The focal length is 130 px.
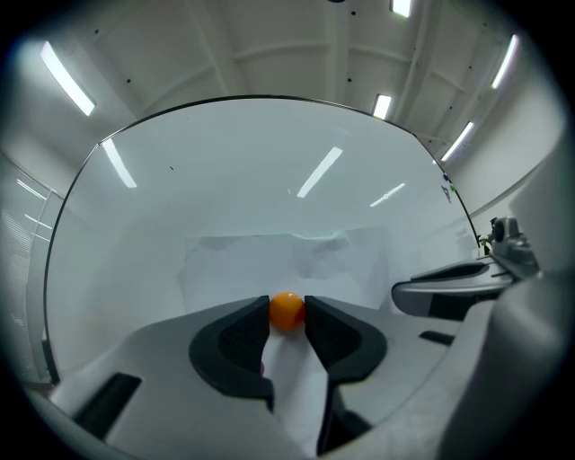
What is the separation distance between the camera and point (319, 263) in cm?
12.3

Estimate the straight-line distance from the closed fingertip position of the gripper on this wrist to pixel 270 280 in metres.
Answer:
0.024

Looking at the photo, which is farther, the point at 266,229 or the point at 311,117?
the point at 311,117

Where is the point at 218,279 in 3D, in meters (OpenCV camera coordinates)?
(-0.059, 0.043, 0.105)

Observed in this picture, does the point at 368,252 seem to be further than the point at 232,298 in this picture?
Yes

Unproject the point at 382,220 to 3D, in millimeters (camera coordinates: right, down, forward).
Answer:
(124, -12, 155)

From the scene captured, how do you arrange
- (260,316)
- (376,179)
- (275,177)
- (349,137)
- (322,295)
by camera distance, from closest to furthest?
1. (260,316)
2. (322,295)
3. (275,177)
4. (376,179)
5. (349,137)

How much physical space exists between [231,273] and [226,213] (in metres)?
0.060

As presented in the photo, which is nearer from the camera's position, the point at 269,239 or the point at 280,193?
the point at 269,239

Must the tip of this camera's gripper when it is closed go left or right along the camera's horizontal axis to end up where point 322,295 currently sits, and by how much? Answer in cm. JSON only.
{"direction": "right", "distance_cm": 2.4}

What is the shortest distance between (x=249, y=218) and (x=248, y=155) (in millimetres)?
98

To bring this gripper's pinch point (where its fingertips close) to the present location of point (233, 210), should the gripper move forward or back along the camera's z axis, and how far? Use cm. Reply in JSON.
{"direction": "forward", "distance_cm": 2.2}

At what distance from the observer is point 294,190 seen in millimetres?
152

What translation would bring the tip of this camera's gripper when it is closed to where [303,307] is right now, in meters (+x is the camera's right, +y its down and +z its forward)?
(0.006, 0.016, 0.000)

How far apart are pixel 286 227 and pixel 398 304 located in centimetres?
13.0

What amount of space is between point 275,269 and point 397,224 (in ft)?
0.573

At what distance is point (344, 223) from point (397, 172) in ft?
0.658

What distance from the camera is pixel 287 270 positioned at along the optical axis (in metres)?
0.117

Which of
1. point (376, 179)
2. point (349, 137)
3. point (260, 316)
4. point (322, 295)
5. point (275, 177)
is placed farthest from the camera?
point (349, 137)

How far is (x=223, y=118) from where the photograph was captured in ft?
0.678

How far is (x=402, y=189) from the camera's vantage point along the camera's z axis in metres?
0.192

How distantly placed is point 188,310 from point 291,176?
17.7 centimetres

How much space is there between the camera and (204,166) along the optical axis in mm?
151

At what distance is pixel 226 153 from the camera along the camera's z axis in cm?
16.5

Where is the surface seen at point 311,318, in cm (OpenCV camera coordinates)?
(1.8, 6.7, 9.1)

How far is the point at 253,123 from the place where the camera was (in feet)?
0.671

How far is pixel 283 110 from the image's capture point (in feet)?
0.802
